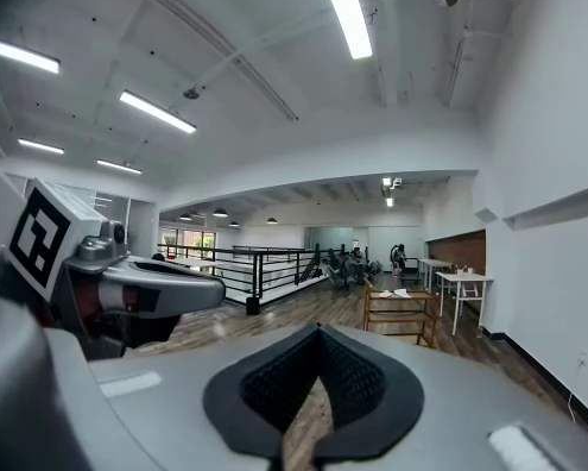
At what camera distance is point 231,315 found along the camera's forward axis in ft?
8.782

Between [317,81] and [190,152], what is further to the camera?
[190,152]

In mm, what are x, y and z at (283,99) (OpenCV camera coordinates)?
(-237, -2249, 2585)

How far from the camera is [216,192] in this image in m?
3.922

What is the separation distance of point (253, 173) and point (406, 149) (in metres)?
2.665

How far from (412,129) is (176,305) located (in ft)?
9.540

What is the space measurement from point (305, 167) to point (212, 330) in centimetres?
271.8

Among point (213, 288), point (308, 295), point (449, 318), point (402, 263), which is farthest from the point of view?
point (402, 263)

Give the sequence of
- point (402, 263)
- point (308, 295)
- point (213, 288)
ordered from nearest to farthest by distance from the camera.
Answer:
point (213, 288)
point (308, 295)
point (402, 263)

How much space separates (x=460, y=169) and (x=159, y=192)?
25.024ft

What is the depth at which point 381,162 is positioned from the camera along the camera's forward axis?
2152 mm

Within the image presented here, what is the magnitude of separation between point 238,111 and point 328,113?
171.3 centimetres

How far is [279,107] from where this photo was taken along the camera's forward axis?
2.687 meters

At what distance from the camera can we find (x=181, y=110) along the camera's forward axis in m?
2.874

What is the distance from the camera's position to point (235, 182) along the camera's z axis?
3.616 meters

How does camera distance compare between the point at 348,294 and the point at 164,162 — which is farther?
the point at 164,162

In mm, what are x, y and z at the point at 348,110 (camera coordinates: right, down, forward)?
(815, -2007, 2426)

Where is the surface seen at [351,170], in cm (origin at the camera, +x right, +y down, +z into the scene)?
(79.4, -92.8, 237.9)

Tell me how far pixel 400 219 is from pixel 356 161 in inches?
138.18

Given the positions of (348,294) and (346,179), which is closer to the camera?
(346,179)

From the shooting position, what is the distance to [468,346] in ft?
4.101

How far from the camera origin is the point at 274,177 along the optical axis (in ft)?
10.097

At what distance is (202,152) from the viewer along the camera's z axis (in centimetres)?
446.5
